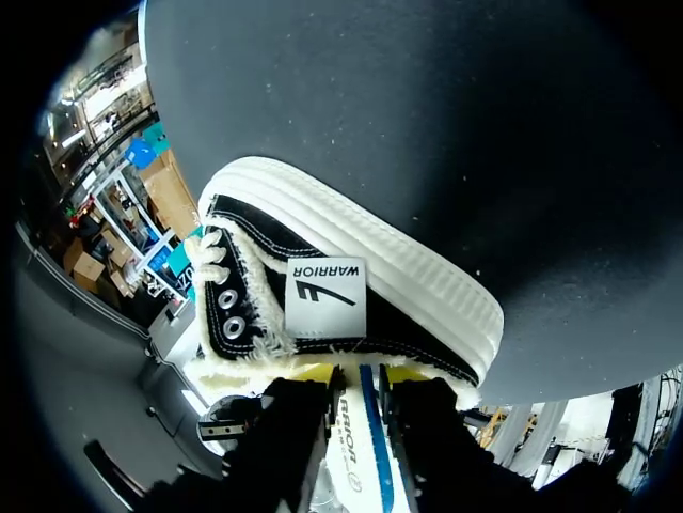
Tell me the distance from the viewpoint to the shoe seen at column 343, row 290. 0.092 m.
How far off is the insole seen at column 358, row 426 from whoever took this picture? 0.088 m.
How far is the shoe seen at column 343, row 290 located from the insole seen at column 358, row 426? 0.066 m.
